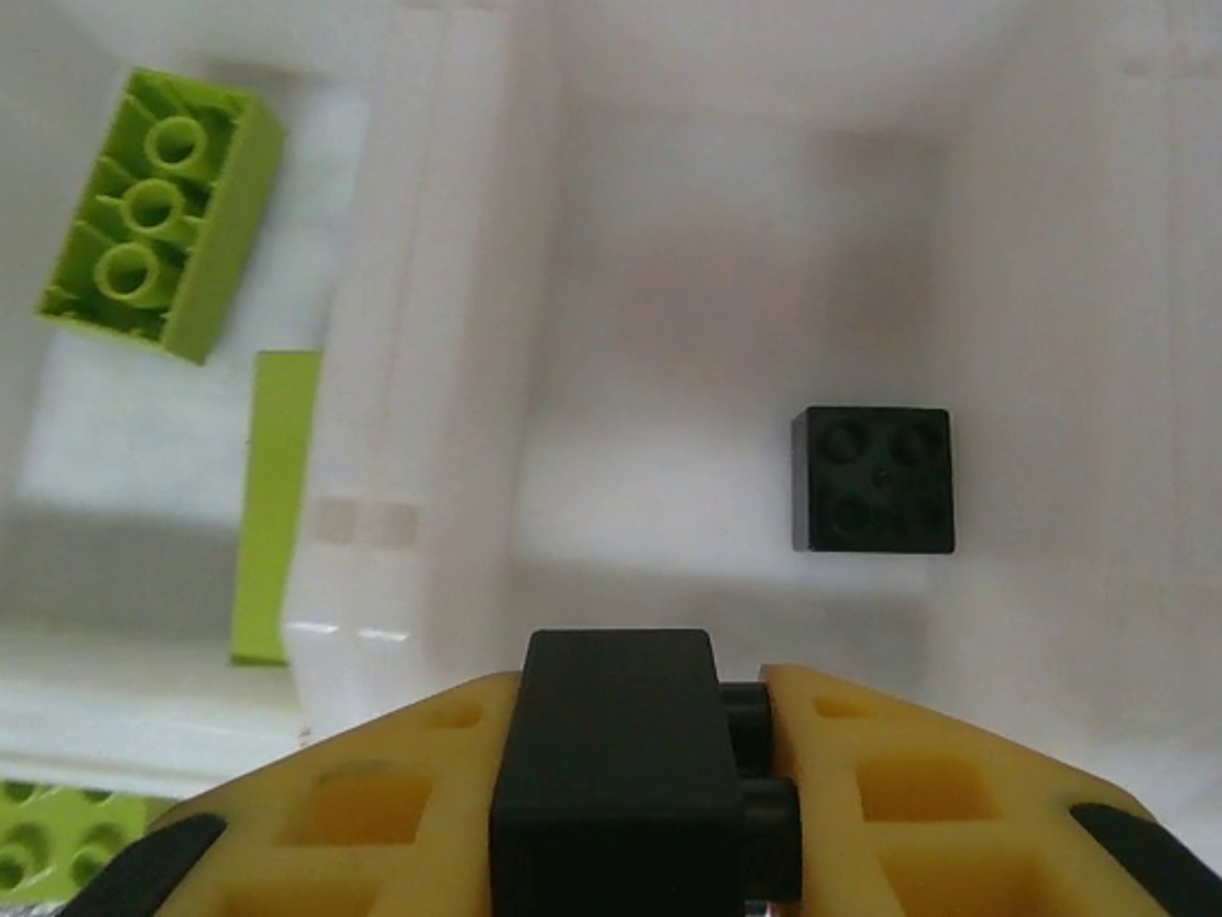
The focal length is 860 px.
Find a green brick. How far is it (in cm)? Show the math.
Position in the image: (150, 267)
Edges: (122, 337), (220, 85)
Size in the image = sqrt((220 - 122)^2 + (337 - 85)^2) = 270 px
Physical size ≈ 6.3 cm
Distance = focal length * physical size / size in the image = 860 * 6.3 / 270 = 20.1 cm
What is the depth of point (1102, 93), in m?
0.143
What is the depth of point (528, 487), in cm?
20.3
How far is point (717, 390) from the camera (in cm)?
20.9
